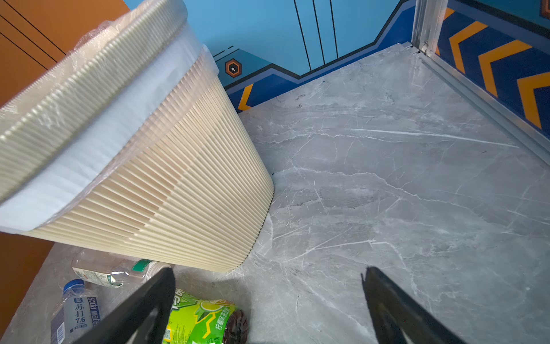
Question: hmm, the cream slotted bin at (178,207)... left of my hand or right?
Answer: left

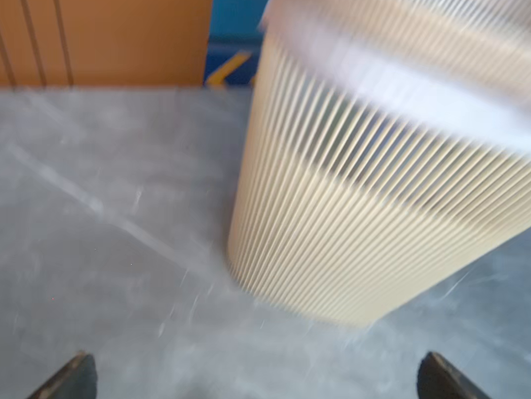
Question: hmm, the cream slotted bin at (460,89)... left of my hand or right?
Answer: right

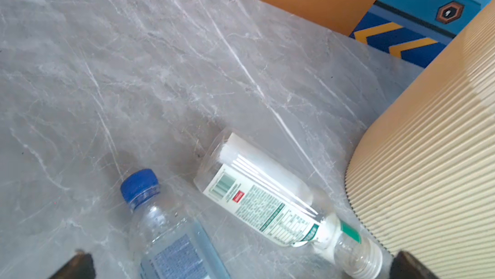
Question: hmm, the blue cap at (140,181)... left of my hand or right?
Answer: left

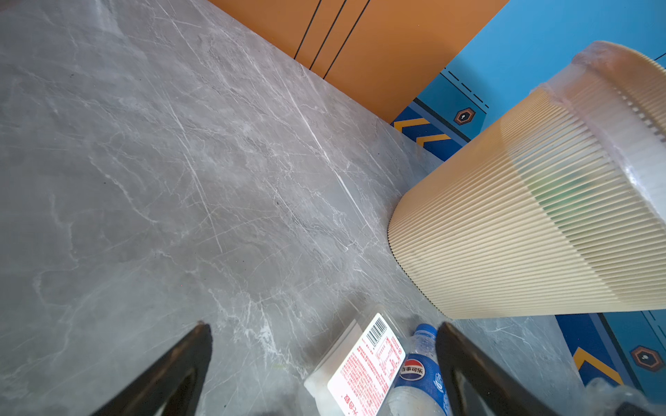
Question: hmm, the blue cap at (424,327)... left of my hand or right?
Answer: right

